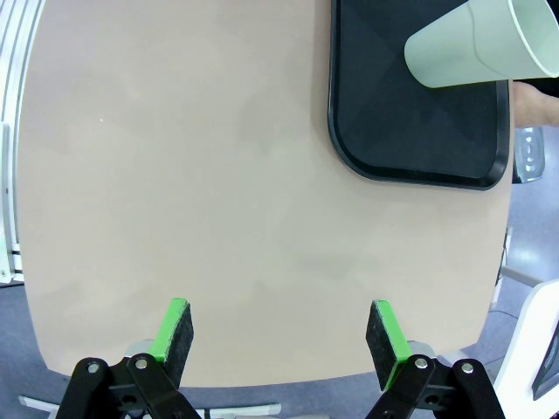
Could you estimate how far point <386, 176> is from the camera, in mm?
307
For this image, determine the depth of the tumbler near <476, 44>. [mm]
195
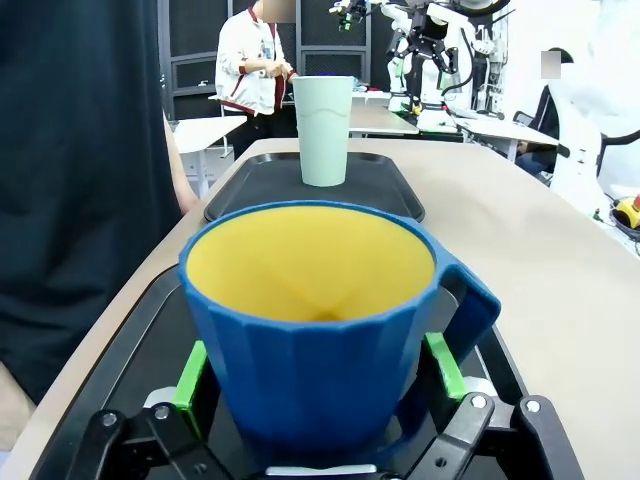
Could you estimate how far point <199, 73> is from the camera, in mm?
4680
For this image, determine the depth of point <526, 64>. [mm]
3763
